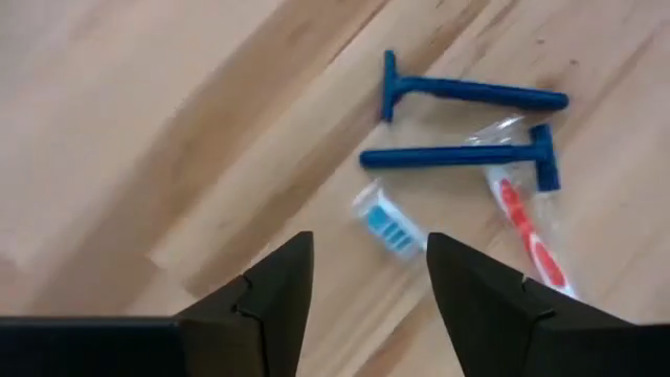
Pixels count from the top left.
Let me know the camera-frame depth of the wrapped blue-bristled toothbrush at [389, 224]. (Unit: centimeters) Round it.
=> 19 cm
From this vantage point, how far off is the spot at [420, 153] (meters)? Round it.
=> 0.19 m
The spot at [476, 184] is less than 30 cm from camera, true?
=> Yes
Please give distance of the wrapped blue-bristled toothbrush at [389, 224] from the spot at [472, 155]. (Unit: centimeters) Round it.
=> 6 cm
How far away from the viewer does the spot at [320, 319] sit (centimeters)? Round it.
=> 20 cm
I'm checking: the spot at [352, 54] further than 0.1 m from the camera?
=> Yes
